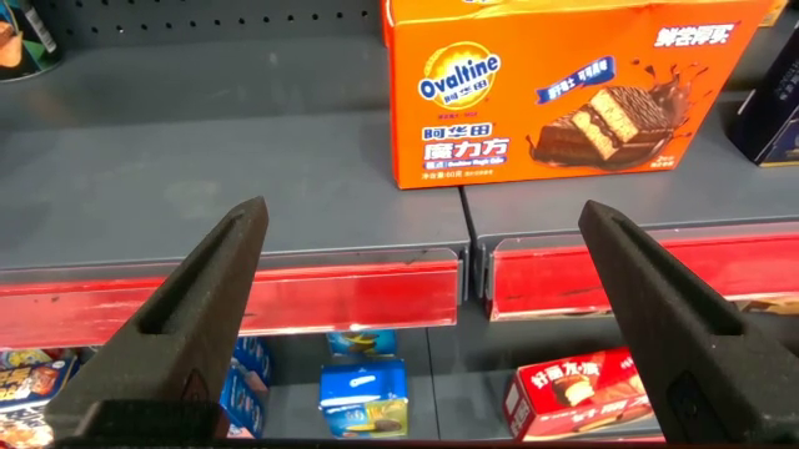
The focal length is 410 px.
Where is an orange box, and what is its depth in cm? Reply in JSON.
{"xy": [551, 89], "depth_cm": 20.9}
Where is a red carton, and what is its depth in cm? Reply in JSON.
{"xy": [576, 394], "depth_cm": 45.6}
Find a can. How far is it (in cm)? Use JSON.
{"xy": [29, 48], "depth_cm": 37.4}
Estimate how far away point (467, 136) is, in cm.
22.7
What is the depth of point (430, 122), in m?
0.219
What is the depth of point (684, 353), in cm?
7.9
